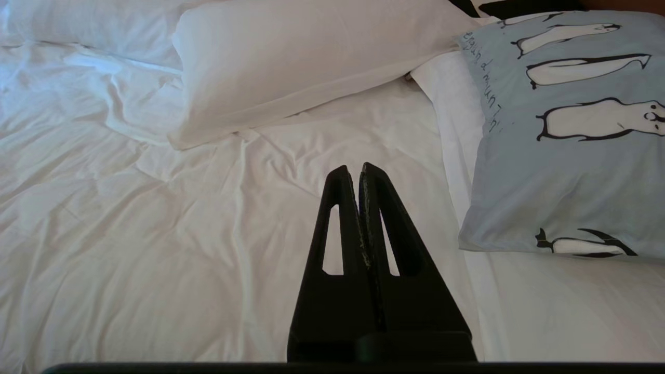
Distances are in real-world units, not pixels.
I want to know how far the point at (294, 66) is from the point at (355, 144).
Answer:
207 mm.
I want to know how far the point at (511, 40) is from the point at (101, 150).
Answer:
777 mm.
I want to know how far the point at (617, 89) is from the point at (137, 43).
Answer:
1033 mm.
Is it more than 1000 mm from the camera to the point at (101, 150)?
Answer:
Nope.
Is the point at (511, 40) more remote from the camera than the point at (294, 66)?
Answer:
Nope.
